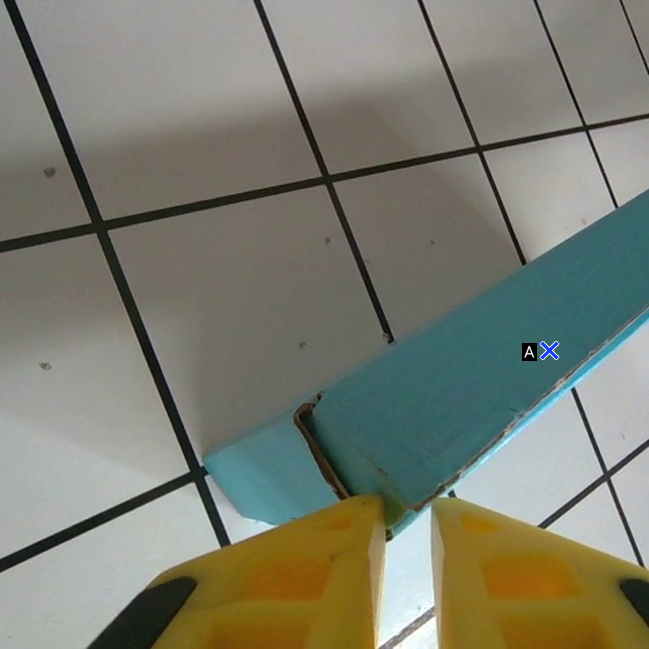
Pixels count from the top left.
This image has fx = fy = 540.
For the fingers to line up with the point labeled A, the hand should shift 0.03 m to the right.
